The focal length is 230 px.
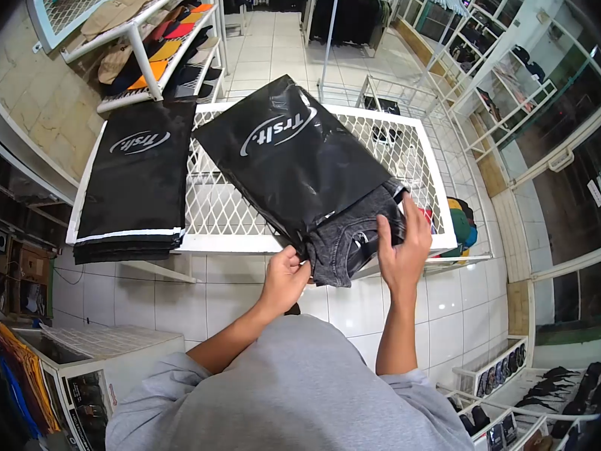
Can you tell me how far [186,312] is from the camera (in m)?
1.317

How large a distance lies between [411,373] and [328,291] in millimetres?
1156

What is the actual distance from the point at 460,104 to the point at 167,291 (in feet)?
11.124

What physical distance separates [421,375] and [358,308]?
1249mm

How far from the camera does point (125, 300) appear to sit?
4.105 feet

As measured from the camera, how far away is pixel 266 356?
289mm

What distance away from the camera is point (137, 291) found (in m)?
1.285

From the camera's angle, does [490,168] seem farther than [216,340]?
Yes

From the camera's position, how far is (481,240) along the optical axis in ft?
5.858

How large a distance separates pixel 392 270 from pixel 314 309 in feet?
3.942

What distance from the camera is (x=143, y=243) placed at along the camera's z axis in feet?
1.190

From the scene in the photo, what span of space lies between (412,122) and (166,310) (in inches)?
65.95

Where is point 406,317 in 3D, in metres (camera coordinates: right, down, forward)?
(0.181, 0.158, 0.342)

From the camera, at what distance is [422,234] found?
1.143ft

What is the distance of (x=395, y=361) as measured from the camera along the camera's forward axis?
339 millimetres

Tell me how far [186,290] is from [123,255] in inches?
44.37

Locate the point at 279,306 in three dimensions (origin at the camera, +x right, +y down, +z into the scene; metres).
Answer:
(-0.033, 0.124, 0.342)

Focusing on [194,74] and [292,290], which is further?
[194,74]

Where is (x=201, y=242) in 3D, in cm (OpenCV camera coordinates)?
(-18.6, 3.2, 40.8)

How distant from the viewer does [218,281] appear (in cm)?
138.4

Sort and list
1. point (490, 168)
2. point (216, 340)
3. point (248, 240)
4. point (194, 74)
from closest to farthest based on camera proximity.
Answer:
point (216, 340) < point (248, 240) < point (194, 74) < point (490, 168)

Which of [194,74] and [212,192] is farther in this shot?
[194,74]

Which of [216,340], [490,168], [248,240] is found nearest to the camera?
[216,340]
